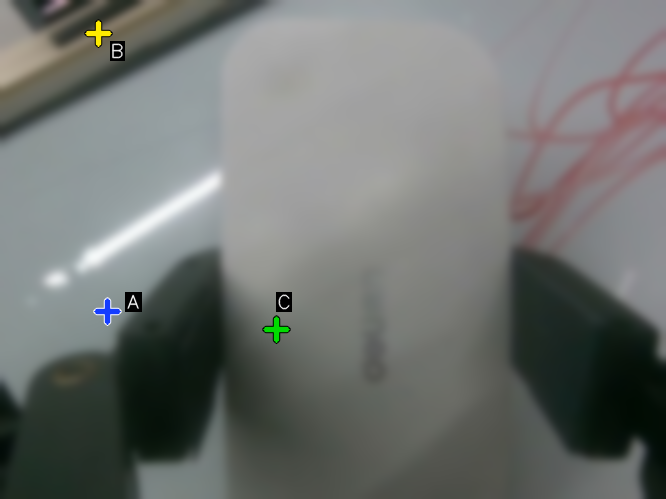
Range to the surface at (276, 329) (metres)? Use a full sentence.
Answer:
From where the picture was taken, the surface at (276, 329) is about 0.09 m away.
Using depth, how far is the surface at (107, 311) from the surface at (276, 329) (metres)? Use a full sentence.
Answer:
The actual distance between the surface at (107, 311) and the surface at (276, 329) is close to 0.06 m.
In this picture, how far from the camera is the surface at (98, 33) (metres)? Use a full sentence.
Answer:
The surface at (98, 33) lies at roughly 1.12 m from the camera.
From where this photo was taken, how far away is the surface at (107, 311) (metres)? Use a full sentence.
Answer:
The distance from the camera to the surface at (107, 311) is 0.12 m.
